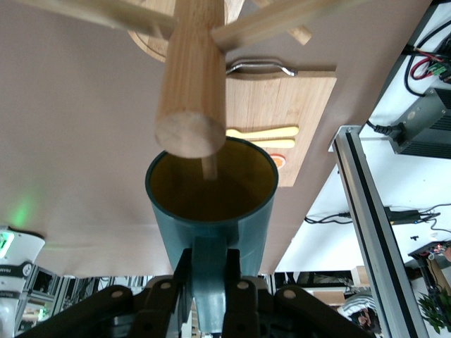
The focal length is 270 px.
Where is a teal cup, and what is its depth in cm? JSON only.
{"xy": [229, 198], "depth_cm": 20.4}
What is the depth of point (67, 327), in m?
0.09
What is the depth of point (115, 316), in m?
0.10
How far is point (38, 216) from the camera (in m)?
0.83
